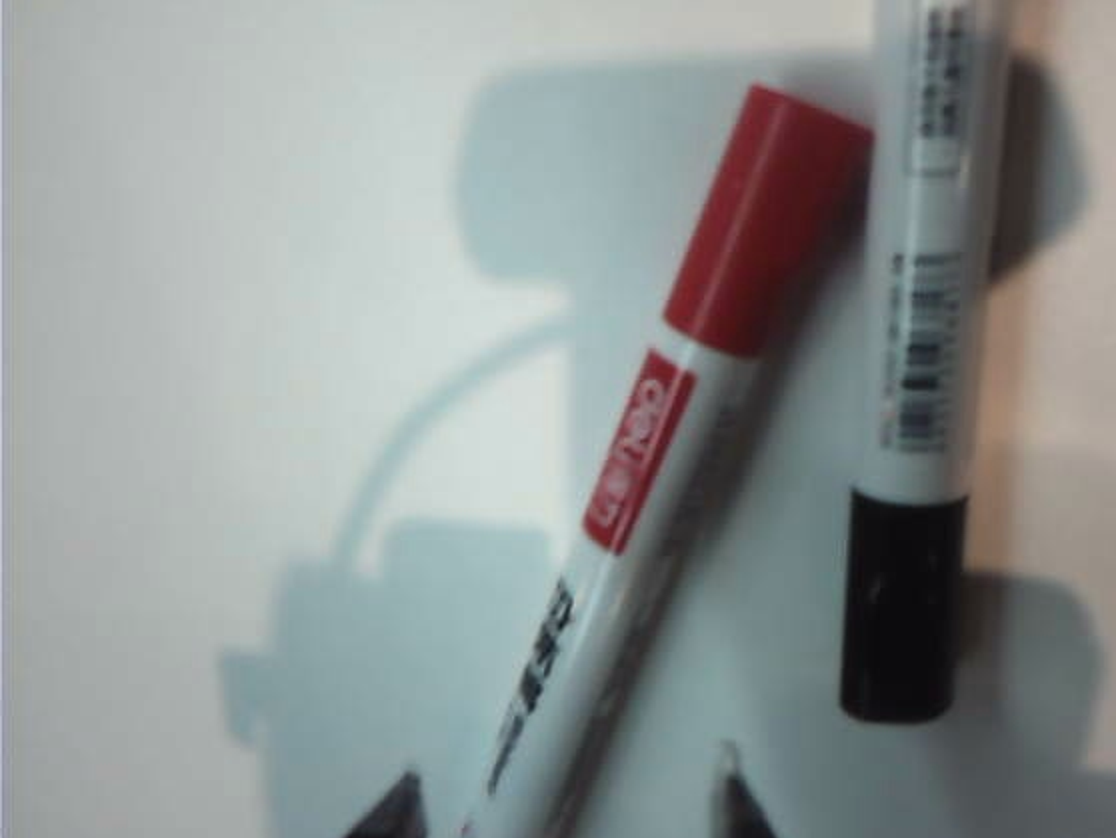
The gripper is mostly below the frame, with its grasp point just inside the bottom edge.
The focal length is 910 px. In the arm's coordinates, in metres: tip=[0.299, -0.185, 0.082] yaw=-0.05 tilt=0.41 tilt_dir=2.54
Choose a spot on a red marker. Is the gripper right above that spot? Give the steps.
Red marker: at (661, 467)
Where the gripper would land: (712, 603)
Error right in the image ≈ -0.004 m
Error up in the image ≈ 0.026 m
Image right, in the arm's axes = (cos(yaw), sin(yaw)) = (cos(-0.05), sin(-0.05)) = (0.999, -0.050)
Image up, in the arm's axes = (-sin(yaw), cos(yaw)) = (0.050, 0.999)
Move = error right * image right + error up * image up = -0.004 * (0.999, -0.050) + 0.026 * (0.050, 0.999) = (-0.003, 0.026) m
Goal = tip + move = (0.299, -0.185) + (-0.003, 0.026) = (0.296, -0.159) m
Length of the move = sqrt((-0.003)^2 + 0.026^2) = 0.026 m
Lined up (within 0.02 m)? 0.026 >= 0.02, so no
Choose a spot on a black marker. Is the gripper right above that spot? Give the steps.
Black marker: at (911, 365)
Where the gripper would land: (712, 603)
Error right in the image ≈ 0.027 m
Error up in the image ≈ 0.042 m
Image right, in the arm's axes = (cos(yaw), sin(yaw)) = (cos(-0.05), sin(-0.05)) = (0.999, -0.050)
Image up, in the arm's axes = (-sin(yaw), cos(yaw)) = (0.050, 0.999)
Move = error right * image right + error up * image up = 0.027 * (0.999, -0.050) + 0.042 * (0.050, 0.999) = (0.029, 0.041) m
Goal = tip + move = (0.299, -0.185) + (0.029, 0.041) = (0.328, -0.144) m
Length of the move = sqrt(0.029^2 + 0.041^2) = 0.050 m
Lined up (within 0.02 m)? 0.050 >= 0.02, so no
